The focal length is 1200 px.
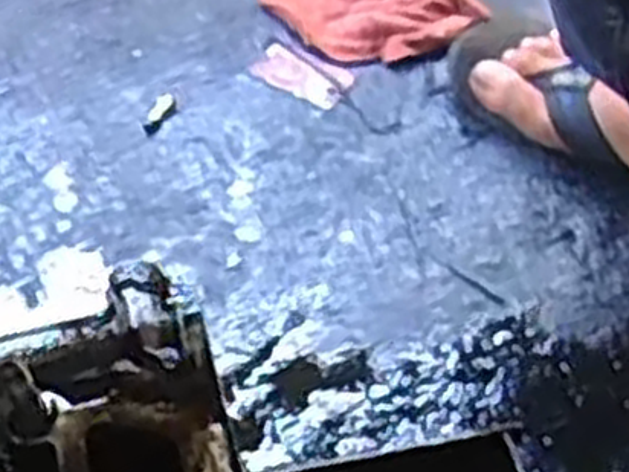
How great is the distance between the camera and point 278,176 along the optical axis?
79.8cm

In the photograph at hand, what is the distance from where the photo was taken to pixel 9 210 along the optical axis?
78.1 cm

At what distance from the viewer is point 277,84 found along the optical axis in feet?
2.810

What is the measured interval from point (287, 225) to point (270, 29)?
0.185 metres

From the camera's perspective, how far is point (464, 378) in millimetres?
698

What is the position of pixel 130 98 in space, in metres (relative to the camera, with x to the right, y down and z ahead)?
(-0.131, -0.098, 0.848)

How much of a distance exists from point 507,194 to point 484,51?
0.386ft

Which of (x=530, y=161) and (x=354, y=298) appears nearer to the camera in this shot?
(x=354, y=298)

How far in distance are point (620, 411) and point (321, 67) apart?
1.057ft

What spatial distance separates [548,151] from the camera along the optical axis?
81.0 centimetres

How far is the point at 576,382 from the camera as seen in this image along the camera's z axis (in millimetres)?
699

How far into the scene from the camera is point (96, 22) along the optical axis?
2.934 ft

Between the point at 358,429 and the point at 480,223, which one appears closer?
the point at 358,429

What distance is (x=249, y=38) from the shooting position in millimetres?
883

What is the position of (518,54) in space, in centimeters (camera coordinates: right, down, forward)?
(14.0, -12.5, 82.4)

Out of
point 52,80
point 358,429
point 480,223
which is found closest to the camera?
point 358,429

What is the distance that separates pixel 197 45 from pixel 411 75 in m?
0.159

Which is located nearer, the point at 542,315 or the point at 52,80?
the point at 542,315

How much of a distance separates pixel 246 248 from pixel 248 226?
17 millimetres

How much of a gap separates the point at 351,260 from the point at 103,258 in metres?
0.157

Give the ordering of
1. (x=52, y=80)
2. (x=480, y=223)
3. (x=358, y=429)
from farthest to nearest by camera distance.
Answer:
1. (x=52, y=80)
2. (x=480, y=223)
3. (x=358, y=429)

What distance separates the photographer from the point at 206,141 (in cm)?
81.7

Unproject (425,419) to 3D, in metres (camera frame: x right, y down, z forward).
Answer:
(0.061, 0.102, 0.680)
